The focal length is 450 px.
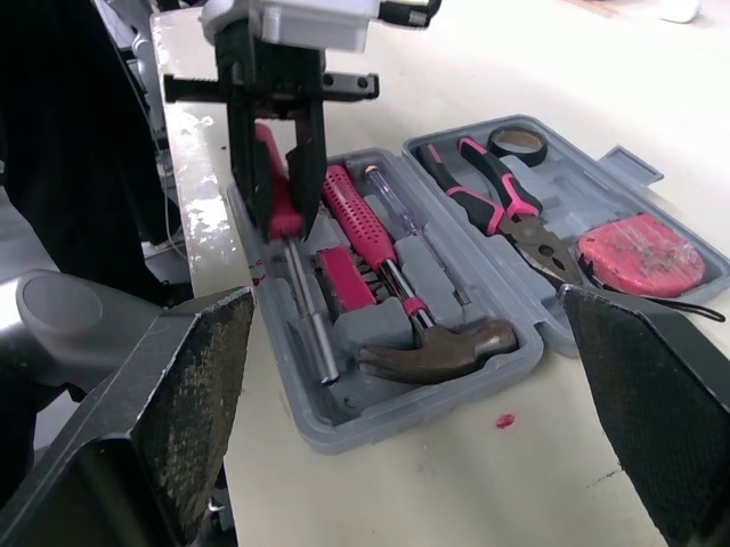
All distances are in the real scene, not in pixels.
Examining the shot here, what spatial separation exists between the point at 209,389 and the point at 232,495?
13.3 centimetres

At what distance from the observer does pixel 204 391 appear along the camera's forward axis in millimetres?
73

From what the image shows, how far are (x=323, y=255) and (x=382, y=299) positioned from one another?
4.4cm

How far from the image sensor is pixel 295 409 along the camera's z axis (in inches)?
7.63

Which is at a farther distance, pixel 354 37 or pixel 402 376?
pixel 402 376

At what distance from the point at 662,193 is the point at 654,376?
303 millimetres

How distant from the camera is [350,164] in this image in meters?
0.32

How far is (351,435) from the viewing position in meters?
0.18

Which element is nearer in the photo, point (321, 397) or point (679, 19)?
point (321, 397)

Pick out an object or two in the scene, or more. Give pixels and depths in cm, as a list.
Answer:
- red-handled hammer [440, 348]: 21.3 cm

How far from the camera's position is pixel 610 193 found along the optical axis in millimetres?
292

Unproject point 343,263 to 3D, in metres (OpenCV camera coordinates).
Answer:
(-0.013, -0.006, 0.252)

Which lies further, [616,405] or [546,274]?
[546,274]

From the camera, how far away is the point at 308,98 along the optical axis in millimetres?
224

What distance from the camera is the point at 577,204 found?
291 mm

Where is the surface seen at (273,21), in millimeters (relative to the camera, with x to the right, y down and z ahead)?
(-34, -92, 163)

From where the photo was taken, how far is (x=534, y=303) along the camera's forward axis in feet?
0.76

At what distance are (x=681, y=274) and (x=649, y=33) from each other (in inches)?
18.05
